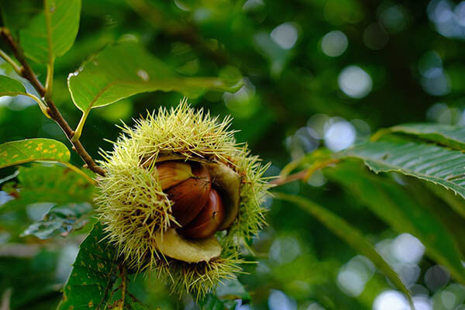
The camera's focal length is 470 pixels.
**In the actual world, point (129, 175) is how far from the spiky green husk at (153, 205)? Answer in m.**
0.018 m

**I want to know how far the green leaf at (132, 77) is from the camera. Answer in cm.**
17.9 cm

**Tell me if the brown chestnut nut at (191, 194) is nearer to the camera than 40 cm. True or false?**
true

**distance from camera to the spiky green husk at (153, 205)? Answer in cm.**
19.8 cm

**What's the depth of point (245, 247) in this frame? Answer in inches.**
10.3 in

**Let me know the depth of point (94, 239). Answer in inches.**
8.1 in

